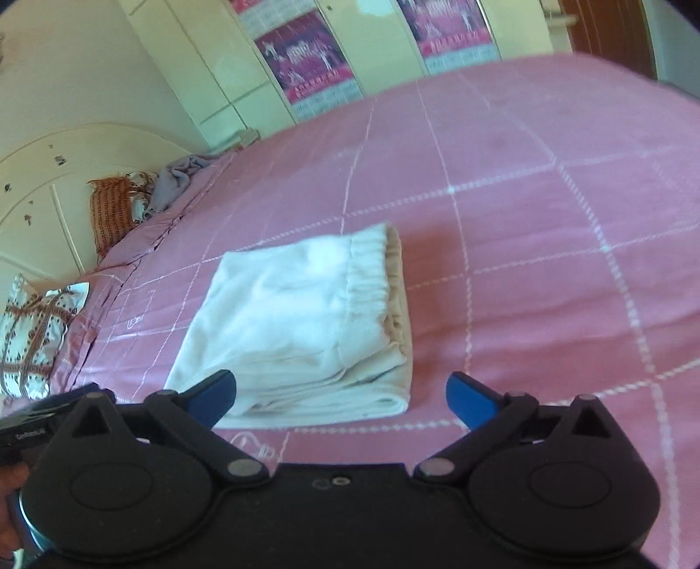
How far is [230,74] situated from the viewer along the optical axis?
1.442 metres

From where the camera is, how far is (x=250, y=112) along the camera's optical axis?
5.315ft

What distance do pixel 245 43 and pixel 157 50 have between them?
573mm

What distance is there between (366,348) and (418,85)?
100.3 centimetres

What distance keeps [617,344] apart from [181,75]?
217.3cm

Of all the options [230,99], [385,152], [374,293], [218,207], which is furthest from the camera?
[230,99]

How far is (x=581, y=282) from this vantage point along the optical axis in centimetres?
23.4

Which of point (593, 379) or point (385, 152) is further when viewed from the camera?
point (385, 152)

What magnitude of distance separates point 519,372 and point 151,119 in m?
1.917

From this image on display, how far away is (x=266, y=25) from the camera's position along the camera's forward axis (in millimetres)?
1225

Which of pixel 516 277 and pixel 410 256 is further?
pixel 410 256

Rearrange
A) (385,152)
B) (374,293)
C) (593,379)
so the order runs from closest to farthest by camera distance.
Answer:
(593,379), (374,293), (385,152)

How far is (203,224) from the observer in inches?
29.52

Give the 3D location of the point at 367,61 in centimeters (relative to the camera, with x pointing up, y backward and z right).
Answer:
(122.7, -136.8, 11.2)

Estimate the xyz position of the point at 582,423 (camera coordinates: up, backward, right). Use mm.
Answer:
(-37, -72, 70)

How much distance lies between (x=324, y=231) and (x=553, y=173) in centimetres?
33.1

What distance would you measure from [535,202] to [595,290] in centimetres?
14.3

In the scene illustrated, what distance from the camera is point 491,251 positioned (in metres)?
0.308

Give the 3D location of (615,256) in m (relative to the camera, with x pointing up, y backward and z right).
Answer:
(0.039, -0.230, 0.256)

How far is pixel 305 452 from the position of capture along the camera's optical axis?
0.789 feet

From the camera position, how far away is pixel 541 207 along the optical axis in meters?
0.312

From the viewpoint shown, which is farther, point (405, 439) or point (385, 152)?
point (385, 152)

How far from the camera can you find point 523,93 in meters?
0.542
